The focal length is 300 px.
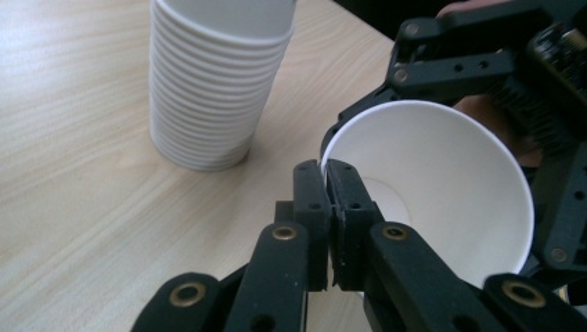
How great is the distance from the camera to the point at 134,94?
0.23 meters

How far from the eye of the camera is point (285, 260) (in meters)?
0.06

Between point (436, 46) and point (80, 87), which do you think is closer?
point (436, 46)

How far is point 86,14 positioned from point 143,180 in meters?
0.19

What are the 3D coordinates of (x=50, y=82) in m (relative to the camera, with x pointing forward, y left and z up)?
(0.209, 0.171, 0.059)

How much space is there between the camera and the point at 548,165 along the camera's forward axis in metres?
0.12

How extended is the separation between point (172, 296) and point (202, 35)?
0.12 m

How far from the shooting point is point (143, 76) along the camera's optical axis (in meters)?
0.24

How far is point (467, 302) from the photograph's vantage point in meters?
0.05

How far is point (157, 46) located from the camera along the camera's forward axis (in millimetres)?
151

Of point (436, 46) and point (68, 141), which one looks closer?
point (436, 46)

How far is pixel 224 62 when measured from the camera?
0.475 ft

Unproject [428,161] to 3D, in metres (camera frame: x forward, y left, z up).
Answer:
(0.117, -0.053, 0.002)

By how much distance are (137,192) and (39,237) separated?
0.05 m

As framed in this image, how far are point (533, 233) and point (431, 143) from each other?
0.142 ft

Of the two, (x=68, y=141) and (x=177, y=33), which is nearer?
(x=177, y=33)

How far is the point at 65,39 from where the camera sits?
23.8 cm
